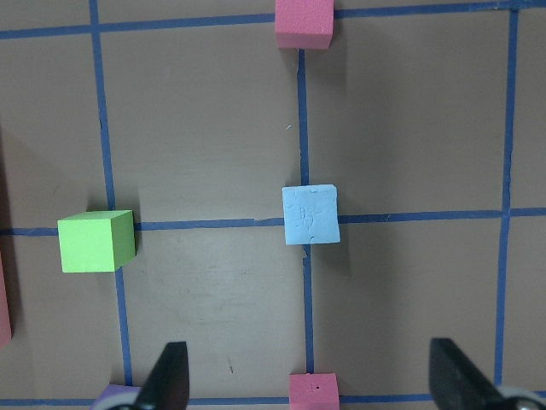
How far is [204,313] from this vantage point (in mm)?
507

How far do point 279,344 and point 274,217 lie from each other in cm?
16.6

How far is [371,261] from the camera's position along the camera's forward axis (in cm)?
49.0

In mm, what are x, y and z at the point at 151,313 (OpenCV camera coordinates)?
(-162, 142, 510)

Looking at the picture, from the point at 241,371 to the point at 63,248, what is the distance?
0.875ft

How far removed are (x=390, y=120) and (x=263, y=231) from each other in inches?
7.96

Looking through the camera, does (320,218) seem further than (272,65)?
No

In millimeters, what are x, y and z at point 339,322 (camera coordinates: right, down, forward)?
(80, 150, 502)

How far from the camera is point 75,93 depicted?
474 mm

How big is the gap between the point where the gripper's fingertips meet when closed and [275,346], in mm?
371

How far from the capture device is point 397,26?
450 mm

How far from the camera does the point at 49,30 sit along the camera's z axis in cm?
46.5

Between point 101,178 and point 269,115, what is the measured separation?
0.221 metres

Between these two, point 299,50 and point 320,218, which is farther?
point 299,50

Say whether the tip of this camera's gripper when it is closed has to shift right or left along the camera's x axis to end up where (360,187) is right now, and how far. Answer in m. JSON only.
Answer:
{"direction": "right", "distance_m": 0.090}

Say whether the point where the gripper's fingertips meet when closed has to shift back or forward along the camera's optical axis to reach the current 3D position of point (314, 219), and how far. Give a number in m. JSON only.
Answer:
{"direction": "forward", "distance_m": 0.270}

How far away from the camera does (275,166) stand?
0.478 meters

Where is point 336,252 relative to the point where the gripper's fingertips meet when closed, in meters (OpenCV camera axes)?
(0.062, 0.001, 0.330)

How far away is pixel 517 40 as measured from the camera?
17.63 inches

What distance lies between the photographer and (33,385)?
0.531 metres

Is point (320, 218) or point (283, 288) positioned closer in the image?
point (320, 218)

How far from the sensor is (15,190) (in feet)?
1.621

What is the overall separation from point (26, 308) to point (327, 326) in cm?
39.3

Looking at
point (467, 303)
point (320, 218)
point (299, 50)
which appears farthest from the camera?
point (467, 303)

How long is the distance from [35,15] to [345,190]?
0.422m

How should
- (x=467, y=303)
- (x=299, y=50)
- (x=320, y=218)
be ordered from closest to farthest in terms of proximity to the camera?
(x=320, y=218)
(x=299, y=50)
(x=467, y=303)

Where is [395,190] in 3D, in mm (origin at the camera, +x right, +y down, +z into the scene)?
(143, -16, 477)
